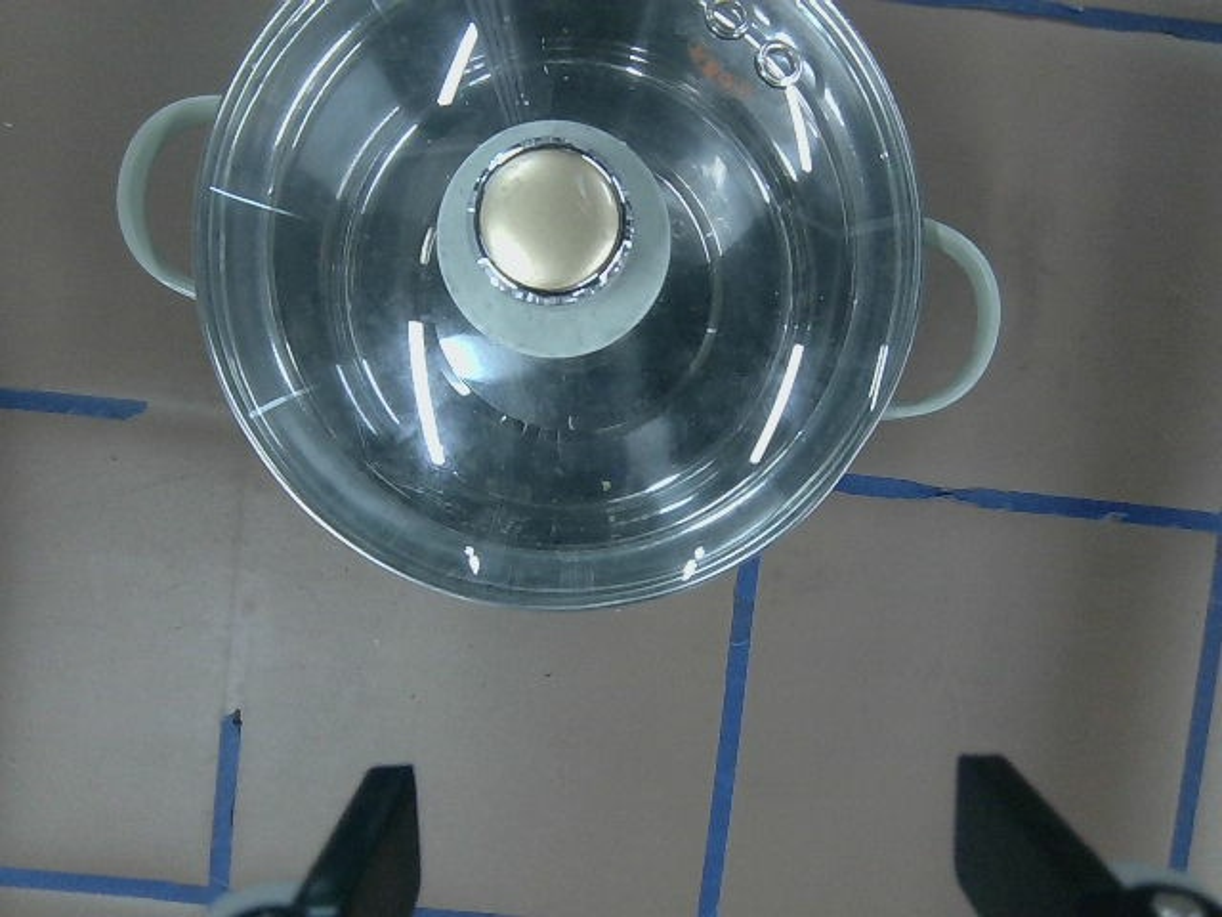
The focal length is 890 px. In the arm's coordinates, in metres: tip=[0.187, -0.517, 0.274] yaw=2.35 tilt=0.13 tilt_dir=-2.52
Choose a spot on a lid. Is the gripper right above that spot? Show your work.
Lid: at (558, 272)
Going straight down, the gripper lands at: (631, 584)
Gap right in the picture ~ -0.023 m
Gap up in the picture ~ 0.109 m
Picture right, in the arm's axes = (cos(yaw), sin(yaw)) = (cos(2.35), sin(2.35)) = (-0.703, 0.711)
Picture up, in the arm's axes = (-sin(yaw), cos(yaw)) = (-0.711, -0.703)
Move = gap right * picture right + gap up * picture up = -0.023 * (-0.703, 0.711) + 0.109 * (-0.711, -0.703) = (-0.061, -0.093) m
Goal = tip + move = (0.187, -0.517) + (-0.061, -0.093) = (0.126, -0.610) m
Length of the move = sqrt((-0.061)**2 + (-0.093)**2) = 0.111 m
Lined up (within 0.02 m)? 0.111 >= 0.02, so no
